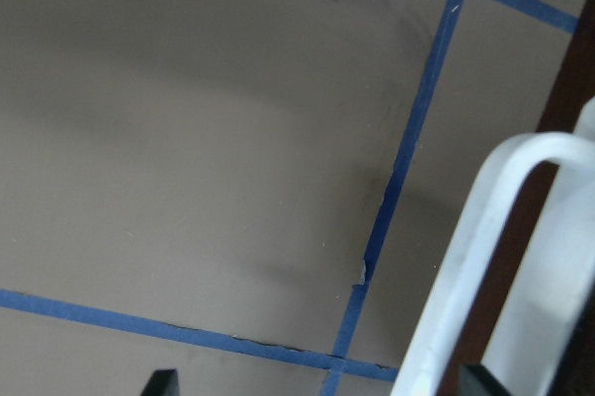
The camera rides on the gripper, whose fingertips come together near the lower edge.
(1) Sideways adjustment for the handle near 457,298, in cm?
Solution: right by 4.0
